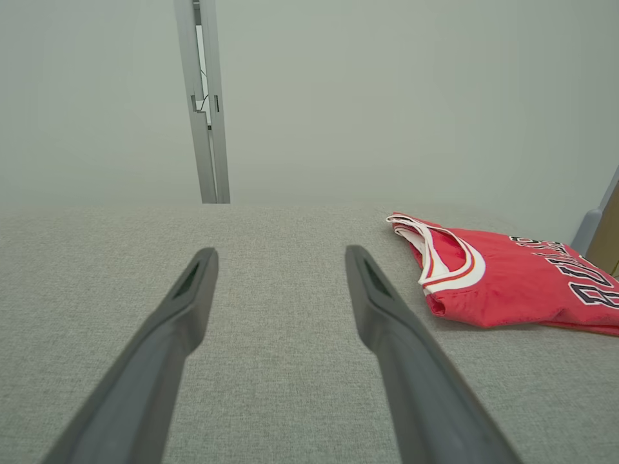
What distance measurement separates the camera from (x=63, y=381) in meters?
0.20

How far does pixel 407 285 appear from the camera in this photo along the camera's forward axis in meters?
0.33

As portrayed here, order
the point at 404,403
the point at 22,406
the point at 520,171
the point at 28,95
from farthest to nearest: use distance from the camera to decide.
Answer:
the point at 520,171
the point at 28,95
the point at 22,406
the point at 404,403

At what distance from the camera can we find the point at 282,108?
710 millimetres

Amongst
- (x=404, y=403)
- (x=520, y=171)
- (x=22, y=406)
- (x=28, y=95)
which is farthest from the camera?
(x=520, y=171)

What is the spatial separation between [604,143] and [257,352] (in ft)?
3.18

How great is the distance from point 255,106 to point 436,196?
0.50 meters

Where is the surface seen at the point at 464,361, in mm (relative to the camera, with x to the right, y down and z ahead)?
(117, 99, 256)

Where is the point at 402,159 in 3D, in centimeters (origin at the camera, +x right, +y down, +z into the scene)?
(21.9, -17.2, 78.7)

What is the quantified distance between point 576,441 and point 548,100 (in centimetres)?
76.9

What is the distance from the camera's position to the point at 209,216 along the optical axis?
43.7 centimetres

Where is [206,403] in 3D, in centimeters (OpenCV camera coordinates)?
(-6.9, 11.6, 20.6)

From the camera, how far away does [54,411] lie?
18.9cm

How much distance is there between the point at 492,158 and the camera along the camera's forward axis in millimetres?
804

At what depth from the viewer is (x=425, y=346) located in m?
0.07

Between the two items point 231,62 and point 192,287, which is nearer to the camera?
point 192,287

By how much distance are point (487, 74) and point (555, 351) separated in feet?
2.11

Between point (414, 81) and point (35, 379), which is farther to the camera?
point (414, 81)

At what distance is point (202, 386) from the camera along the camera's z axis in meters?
0.21

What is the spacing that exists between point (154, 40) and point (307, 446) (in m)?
0.76

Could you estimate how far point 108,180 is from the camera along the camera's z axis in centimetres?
75.5

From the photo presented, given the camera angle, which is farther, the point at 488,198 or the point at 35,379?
the point at 488,198

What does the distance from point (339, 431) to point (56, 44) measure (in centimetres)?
86.8
